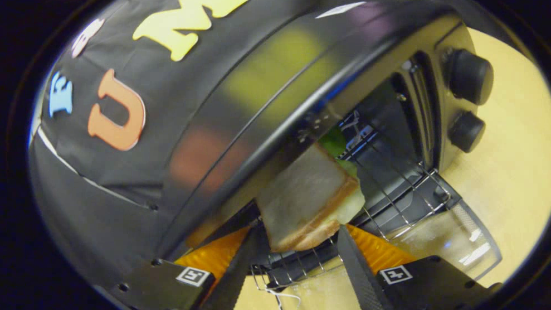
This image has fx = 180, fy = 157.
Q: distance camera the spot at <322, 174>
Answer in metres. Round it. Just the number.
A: 0.12
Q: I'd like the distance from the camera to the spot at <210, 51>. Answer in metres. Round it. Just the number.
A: 0.41
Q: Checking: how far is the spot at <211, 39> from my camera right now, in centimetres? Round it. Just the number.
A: 39
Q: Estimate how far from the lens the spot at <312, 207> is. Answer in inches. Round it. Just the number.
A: 5
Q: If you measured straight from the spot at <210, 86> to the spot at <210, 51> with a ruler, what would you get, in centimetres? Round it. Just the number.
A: 13
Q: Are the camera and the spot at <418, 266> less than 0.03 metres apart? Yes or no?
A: No
